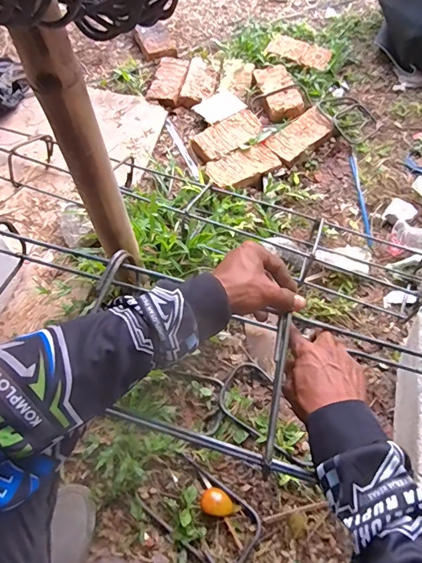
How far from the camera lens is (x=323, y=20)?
1137 mm

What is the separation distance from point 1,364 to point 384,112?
0.987 meters

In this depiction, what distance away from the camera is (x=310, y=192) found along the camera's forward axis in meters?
0.869

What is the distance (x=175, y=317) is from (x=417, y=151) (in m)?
0.815

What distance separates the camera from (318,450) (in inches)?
14.68

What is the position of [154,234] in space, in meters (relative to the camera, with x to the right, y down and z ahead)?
(-0.106, -0.089, 0.759)

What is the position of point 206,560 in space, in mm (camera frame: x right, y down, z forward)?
(-6, 401, 606)

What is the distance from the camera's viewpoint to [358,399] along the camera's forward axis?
396mm

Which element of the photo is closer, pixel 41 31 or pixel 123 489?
pixel 41 31

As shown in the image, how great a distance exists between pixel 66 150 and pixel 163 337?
26.0cm

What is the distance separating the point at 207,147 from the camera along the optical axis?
35.60 inches

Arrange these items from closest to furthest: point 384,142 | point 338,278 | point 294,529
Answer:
point 294,529
point 338,278
point 384,142

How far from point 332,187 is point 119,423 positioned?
63.6cm

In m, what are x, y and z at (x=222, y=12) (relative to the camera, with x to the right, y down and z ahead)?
(0.034, -0.809, 1.173)

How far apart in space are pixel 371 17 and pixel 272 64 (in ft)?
1.236

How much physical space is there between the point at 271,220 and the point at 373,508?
599mm

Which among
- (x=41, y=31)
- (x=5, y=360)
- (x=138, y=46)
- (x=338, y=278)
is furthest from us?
(x=138, y=46)

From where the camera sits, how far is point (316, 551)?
60.8 centimetres

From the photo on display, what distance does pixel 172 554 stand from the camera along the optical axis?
61.1cm

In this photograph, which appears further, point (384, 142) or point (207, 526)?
point (384, 142)

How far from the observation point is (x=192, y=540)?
2.021 ft

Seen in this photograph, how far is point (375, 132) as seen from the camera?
3.042 feet

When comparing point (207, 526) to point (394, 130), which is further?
point (394, 130)
